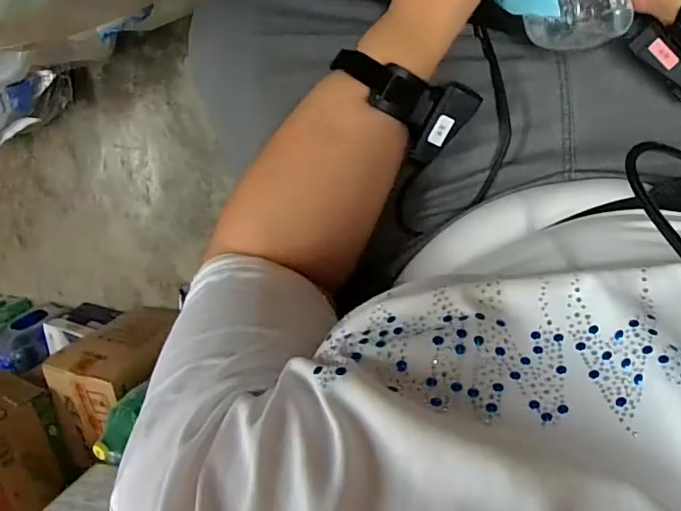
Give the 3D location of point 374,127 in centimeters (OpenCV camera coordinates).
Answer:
(2.4, -9.7, 41.3)

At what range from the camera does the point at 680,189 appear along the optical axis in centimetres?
34.1

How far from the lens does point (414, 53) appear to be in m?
0.392

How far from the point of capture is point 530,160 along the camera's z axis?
0.425 m

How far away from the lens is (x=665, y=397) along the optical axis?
0.621 feet

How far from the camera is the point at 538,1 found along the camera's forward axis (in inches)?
13.64

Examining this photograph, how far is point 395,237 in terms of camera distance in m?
0.466

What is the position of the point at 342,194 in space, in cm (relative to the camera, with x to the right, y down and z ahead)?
(0.2, -4.7, 42.8)

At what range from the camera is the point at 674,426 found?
0.177 m

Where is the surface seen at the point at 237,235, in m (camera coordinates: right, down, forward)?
(-0.085, -0.015, 0.450)

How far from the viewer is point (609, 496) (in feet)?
0.541

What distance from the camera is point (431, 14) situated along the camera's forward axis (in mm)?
371
